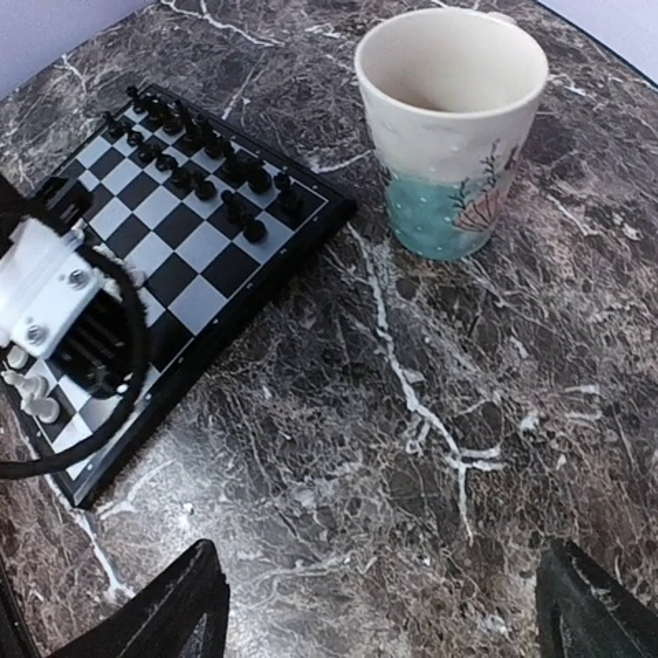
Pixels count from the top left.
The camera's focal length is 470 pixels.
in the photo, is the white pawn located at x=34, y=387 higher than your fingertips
yes
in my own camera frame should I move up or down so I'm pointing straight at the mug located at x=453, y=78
up
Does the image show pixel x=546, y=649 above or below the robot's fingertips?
below
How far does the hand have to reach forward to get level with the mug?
about 8.5 in
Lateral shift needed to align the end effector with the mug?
right 1.6 in
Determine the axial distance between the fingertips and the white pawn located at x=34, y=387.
about 6.3 in
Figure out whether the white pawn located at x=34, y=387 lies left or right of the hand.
left
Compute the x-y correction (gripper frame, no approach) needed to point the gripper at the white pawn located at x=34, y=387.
left 9.6 in, then down 2.5 in
